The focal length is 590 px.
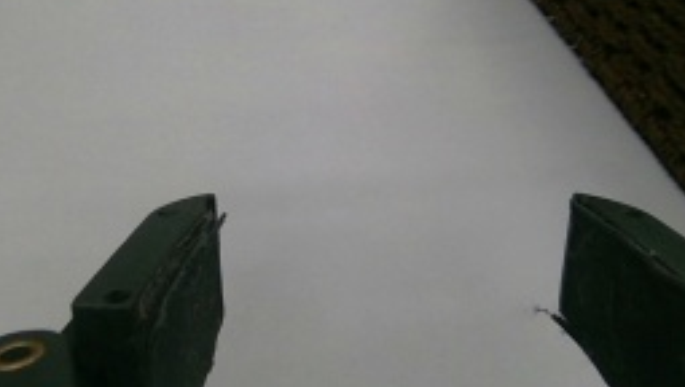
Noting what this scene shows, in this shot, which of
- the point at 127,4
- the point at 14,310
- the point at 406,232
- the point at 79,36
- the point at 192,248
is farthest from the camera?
the point at 127,4

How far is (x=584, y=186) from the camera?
221mm

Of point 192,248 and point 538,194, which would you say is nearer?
point 192,248

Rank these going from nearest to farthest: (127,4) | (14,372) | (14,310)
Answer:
(14,372), (14,310), (127,4)

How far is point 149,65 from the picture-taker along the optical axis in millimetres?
249

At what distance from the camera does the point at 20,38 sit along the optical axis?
0.836ft

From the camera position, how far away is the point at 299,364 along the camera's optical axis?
6.47 inches

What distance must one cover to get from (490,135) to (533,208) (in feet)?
0.128

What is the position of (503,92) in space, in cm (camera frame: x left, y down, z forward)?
(-7.0, -4.4, 25.6)

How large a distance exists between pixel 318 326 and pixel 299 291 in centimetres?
1.3

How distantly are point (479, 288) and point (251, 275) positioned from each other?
0.238ft

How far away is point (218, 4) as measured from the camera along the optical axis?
0.938 ft

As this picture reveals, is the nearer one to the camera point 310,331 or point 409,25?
point 310,331

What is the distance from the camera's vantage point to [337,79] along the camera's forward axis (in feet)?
0.828

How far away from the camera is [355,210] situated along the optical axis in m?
0.204

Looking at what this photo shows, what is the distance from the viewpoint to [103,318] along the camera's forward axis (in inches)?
2.64

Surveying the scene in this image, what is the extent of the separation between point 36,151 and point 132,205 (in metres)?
0.047

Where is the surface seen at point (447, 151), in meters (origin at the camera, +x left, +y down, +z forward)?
(-0.041, -0.016, 0.228)

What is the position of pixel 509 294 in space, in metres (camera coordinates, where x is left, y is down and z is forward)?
(-0.053, 0.032, 0.186)

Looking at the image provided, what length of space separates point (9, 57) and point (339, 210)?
6.32 inches

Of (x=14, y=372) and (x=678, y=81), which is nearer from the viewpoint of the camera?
(x=14, y=372)

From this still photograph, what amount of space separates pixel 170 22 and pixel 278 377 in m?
0.182

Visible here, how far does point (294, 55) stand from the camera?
0.262 meters
